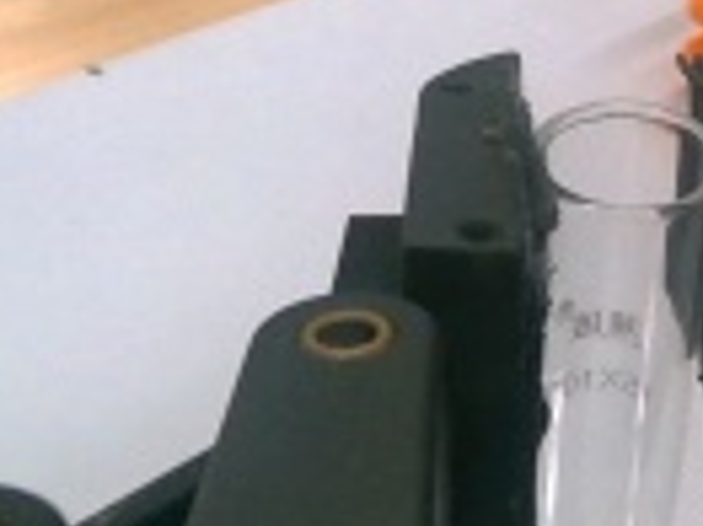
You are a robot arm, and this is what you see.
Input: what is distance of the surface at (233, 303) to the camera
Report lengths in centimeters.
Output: About 35.7 cm
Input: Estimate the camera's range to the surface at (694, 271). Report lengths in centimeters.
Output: About 9.2 cm
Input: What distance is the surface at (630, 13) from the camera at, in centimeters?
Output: About 48.5 cm
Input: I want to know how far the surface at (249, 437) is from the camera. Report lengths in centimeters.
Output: About 6.8 cm
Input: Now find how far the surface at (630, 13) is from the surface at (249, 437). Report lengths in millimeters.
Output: About 452 mm
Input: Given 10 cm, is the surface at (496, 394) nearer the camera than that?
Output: Yes
